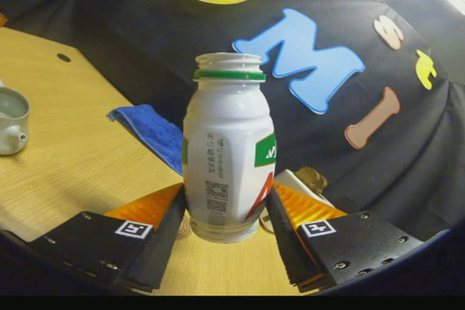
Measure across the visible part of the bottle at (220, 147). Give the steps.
True size ≈ 5.2 cm
Endpoints: (182, 147), (275, 147)
Apparent size = 275 - 182 = 93 px
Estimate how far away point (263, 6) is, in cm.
49.1
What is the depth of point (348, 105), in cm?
50.9
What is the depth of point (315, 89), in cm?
51.1
